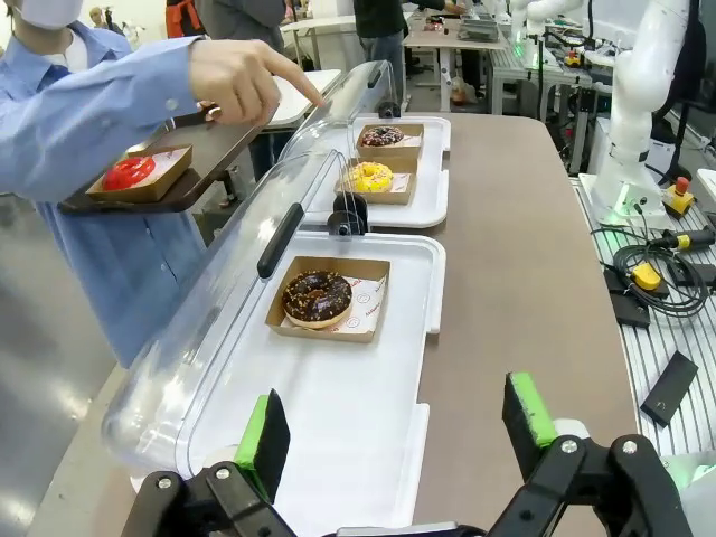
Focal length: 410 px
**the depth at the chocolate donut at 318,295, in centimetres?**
about 52.9 cm

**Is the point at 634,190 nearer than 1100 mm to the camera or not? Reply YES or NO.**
YES

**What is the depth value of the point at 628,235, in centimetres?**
about 80.6 cm

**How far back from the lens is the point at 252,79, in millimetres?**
about 329 mm

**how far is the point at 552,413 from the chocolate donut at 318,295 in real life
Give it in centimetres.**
about 32.5 cm

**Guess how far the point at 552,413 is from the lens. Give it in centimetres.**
about 40.2 cm

